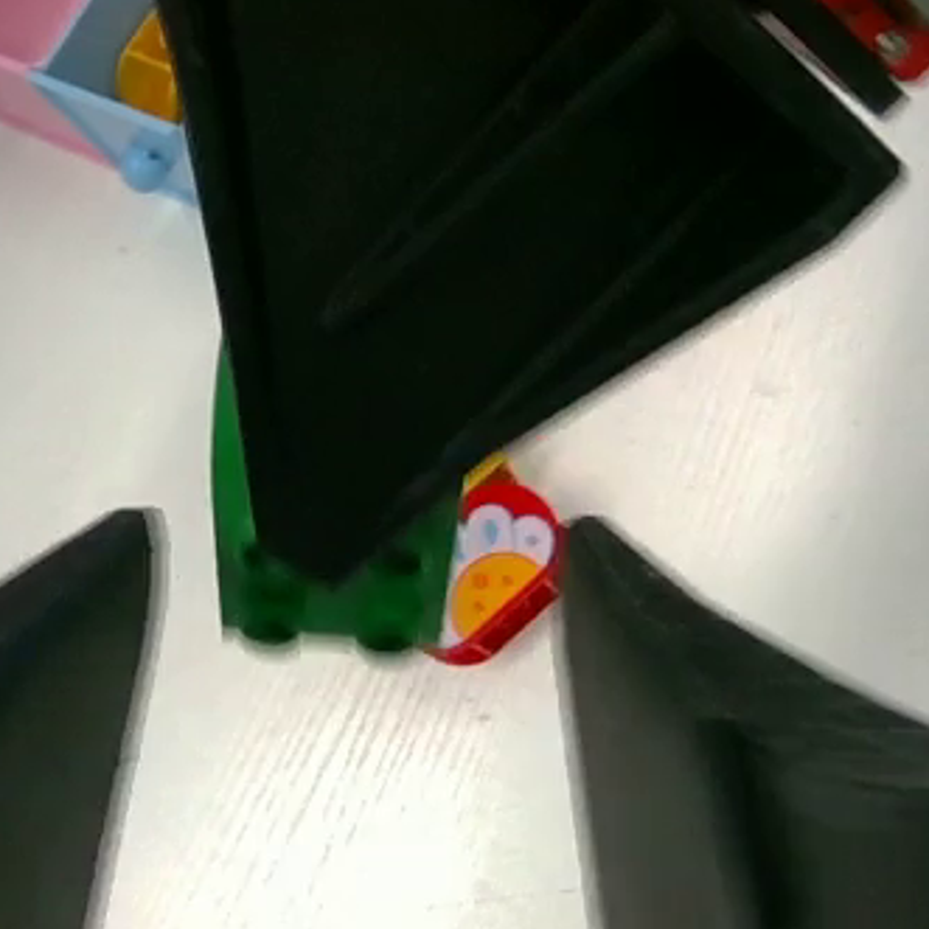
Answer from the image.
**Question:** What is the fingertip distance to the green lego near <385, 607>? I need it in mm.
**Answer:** 11 mm.

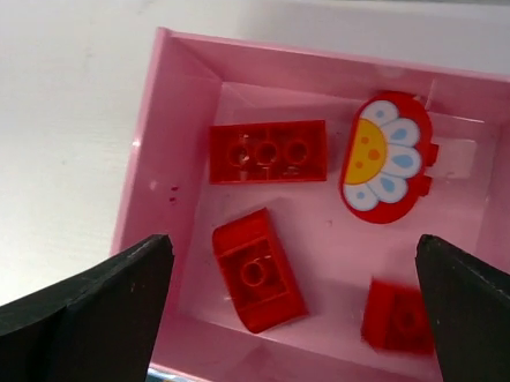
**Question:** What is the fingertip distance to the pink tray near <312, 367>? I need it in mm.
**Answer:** 108 mm.

